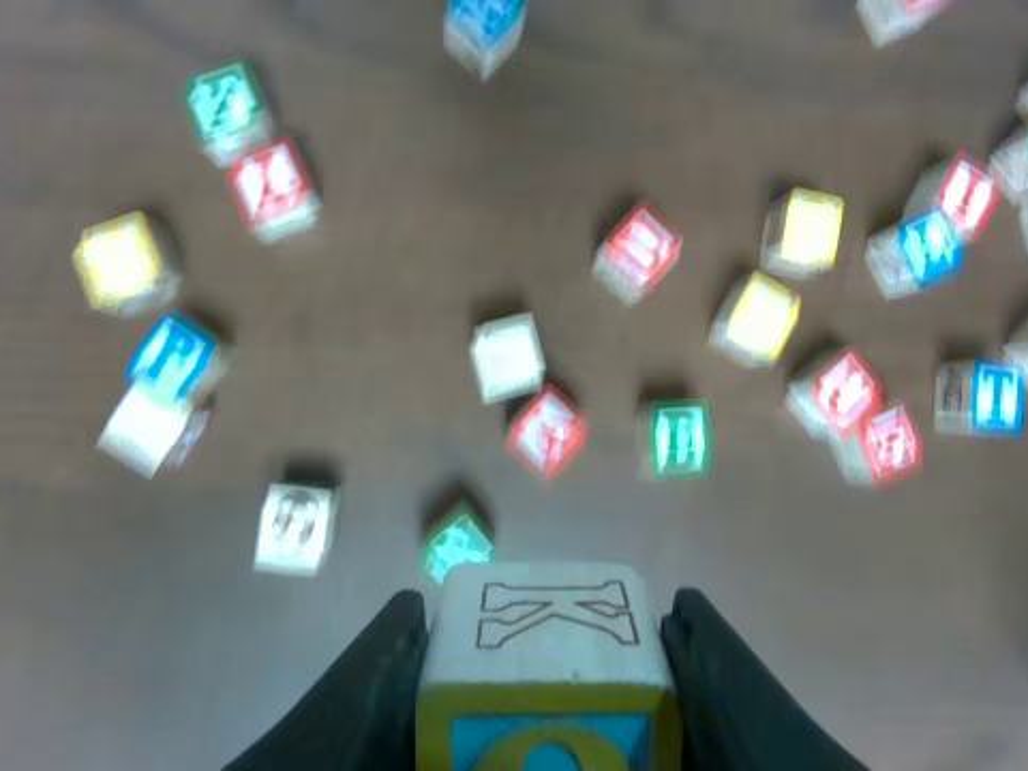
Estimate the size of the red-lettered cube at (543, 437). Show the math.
Physical size ≈ 3.7 cm
Edge pixels: (524, 460), (573, 403)
Apparent size = √((573 − 524)² + (460 − 403)²) = 75 px
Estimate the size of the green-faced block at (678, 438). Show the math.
Physical size ≈ 3.8 cm
Edge pixels: (678, 401), (678, 476)
Apparent size = 476 − 401 = 75 px
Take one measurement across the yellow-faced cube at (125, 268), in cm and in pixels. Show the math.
Physical size ≈ 4.4 cm
Edge pixels: (107, 221), (141, 309)
Apparent size = √((141 − 107)² + (309 − 221)²) = 94 px
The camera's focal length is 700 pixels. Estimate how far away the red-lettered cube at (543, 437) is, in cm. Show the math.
Depth = focal length × physical size ÷ apparent size = 700 × 3.7 ÷ 75 = 34.5 cm
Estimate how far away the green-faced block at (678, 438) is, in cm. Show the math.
Depth = focal length × physical size ÷ apparent size = 700 × 3.8 ÷ 75 = 35.5 cm
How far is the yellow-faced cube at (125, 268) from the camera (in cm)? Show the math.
Depth = focal length × physical size ÷ apparent size = 700 × 4.4 ÷ 94 = 32.8 cm
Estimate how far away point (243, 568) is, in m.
0.355
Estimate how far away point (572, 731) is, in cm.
7.2
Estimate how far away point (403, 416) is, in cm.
36.7
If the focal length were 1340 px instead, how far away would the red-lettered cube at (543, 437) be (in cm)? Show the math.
Depth = focal length × physical size ÷ apparent size = 1340 × 3.7 ÷ 75 = 66.1 cm
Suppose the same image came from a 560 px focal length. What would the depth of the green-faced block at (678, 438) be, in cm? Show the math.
Depth = focal length × physical size ÷ apparent size = 560 × 3.8 ÷ 75 = 28.4 cm
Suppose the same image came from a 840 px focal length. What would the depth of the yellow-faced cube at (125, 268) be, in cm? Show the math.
Depth = focal length × physical size ÷ apparent size = 840 × 4.4 ÷ 94 = 39.3 cm
